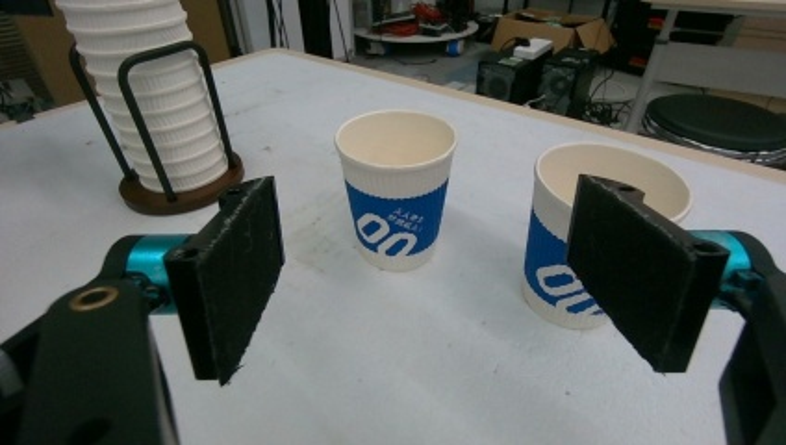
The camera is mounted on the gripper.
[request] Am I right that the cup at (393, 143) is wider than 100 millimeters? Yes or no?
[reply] No.
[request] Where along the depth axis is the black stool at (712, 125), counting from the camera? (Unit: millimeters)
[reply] 927 millimeters.
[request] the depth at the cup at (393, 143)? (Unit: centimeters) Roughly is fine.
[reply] 29 centimeters.
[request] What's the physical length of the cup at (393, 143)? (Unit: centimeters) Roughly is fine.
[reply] 11 centimeters.
